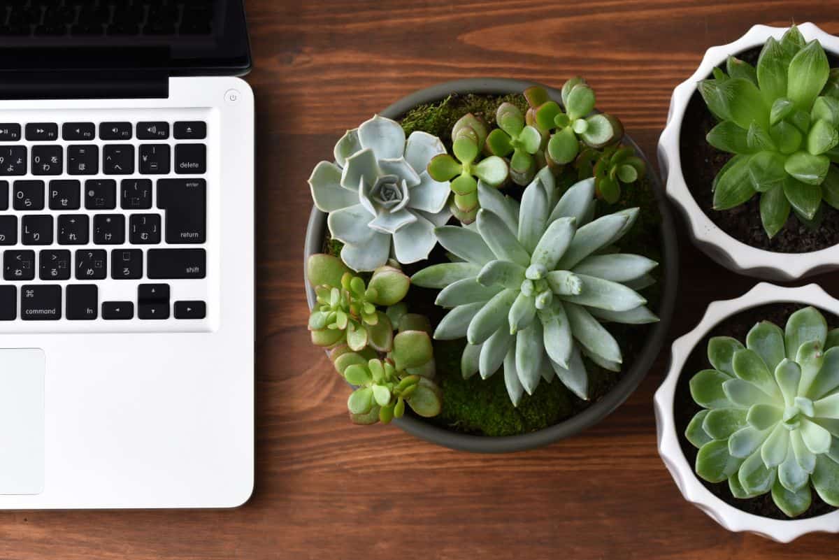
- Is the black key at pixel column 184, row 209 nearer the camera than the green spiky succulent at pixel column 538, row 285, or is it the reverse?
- the green spiky succulent
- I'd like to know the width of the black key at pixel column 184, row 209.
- approximately 0.027 metres
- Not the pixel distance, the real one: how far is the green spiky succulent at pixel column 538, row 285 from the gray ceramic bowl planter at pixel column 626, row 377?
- approximately 0.095 metres
